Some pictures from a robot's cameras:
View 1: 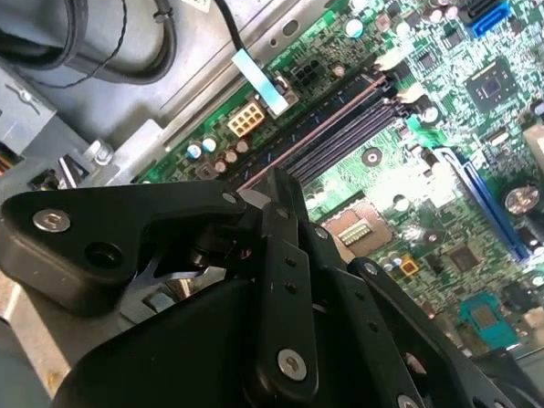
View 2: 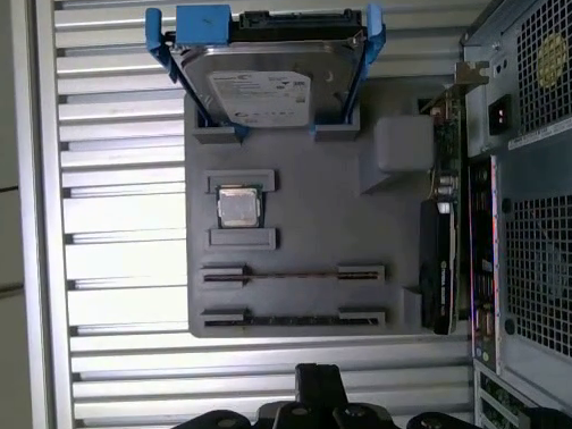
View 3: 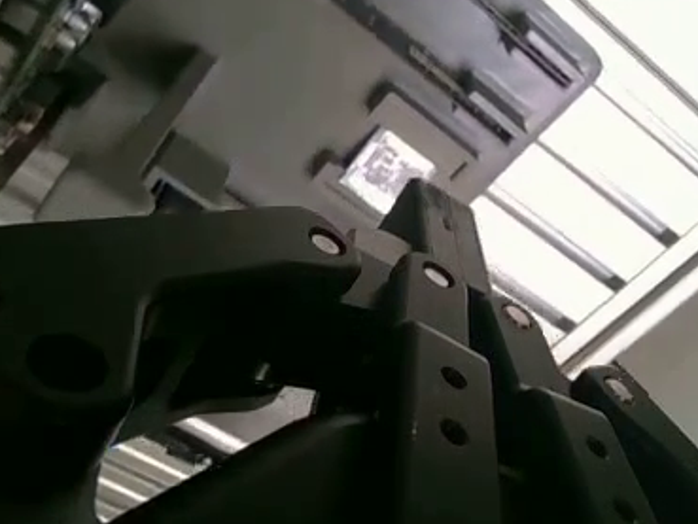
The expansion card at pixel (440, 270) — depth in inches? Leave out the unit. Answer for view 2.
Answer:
11.5
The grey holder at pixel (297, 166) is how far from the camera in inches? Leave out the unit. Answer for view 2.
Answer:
14.4
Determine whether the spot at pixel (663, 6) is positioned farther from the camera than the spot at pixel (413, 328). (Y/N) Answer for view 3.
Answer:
Y
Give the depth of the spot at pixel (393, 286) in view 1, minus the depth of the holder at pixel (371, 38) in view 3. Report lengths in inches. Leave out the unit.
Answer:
-8.7
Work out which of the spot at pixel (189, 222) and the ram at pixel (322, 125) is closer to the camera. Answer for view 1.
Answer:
spot at pixel (189, 222)
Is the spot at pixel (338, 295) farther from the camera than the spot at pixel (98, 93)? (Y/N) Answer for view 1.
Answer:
N
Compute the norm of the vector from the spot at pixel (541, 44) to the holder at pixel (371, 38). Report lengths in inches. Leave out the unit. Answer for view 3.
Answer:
3.0
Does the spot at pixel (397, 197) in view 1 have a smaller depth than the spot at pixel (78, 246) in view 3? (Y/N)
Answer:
N
